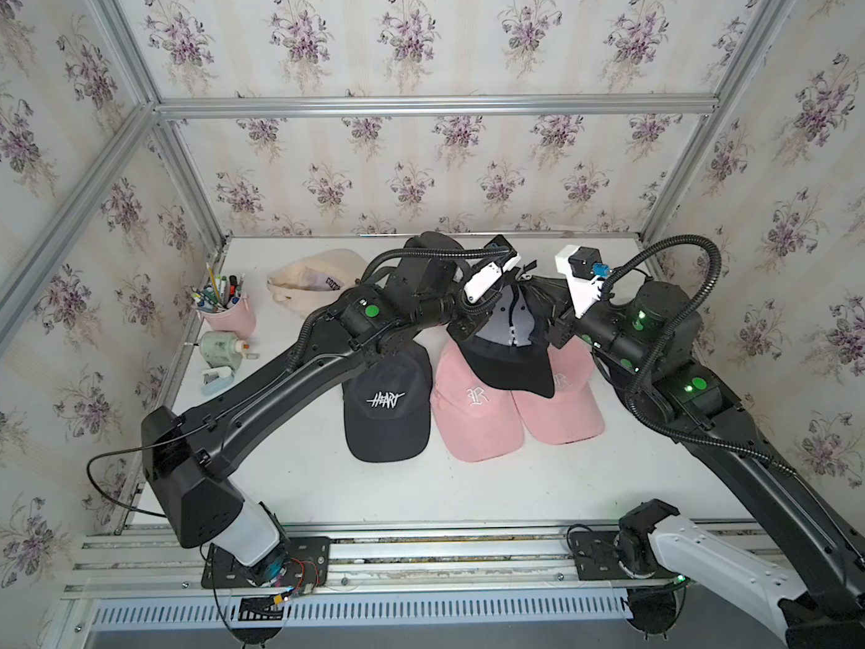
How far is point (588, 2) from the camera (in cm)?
85.4
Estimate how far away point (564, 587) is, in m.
0.73
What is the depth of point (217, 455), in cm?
40.9
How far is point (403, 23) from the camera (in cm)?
88.3
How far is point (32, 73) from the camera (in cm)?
68.2
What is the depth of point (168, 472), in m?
0.45
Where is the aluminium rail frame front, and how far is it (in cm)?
(435, 576), 74.2 cm
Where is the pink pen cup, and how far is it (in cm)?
(221, 302), 99.1 cm
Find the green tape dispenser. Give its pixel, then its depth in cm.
(220, 349), 92.5 cm
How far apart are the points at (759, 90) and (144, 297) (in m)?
1.33
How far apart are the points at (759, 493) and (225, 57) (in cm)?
108.8
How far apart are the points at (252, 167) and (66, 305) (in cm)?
51.7
